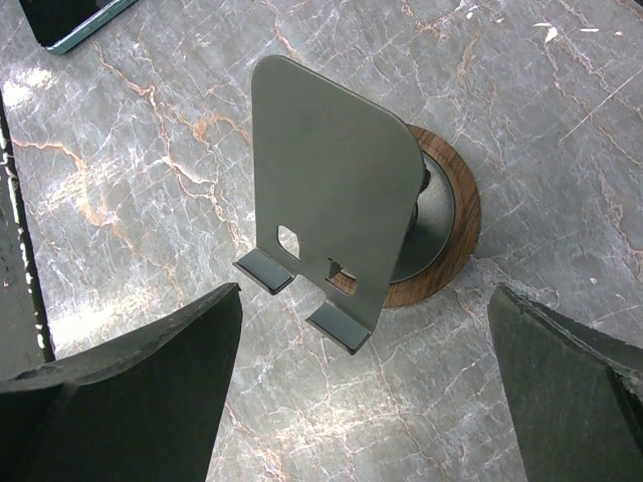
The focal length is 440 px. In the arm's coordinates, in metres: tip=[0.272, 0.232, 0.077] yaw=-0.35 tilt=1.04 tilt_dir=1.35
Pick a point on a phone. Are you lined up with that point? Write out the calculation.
Phone: pixel (62, 20)
Spot straight below the gripper: (373, 292)
Gap right in the picture: about -0.219 m
Gap up in the picture: about 0.180 m
Picture right, in the arm's axes = (cos(yaw), sin(yaw)) = (cos(-0.35), sin(-0.35)) = (0.939, -0.343)
Picture up, in the arm's axes = (-sin(yaw), cos(yaw)) = (0.343, 0.939)
Move = gap right * picture right + gap up * picture up = -0.219 * (0.939, -0.343) + 0.180 * (0.343, 0.939) = (-0.144, 0.244) m
Goal = tip + move = (0.272, 0.232) + (-0.144, 0.244) = (0.128, 0.476) m
Distance to move = sqrt((-0.144)^2 + 0.244^2) = 0.283 m
Lined up (within 0.02 m)? 0.283 >= 0.02, so no
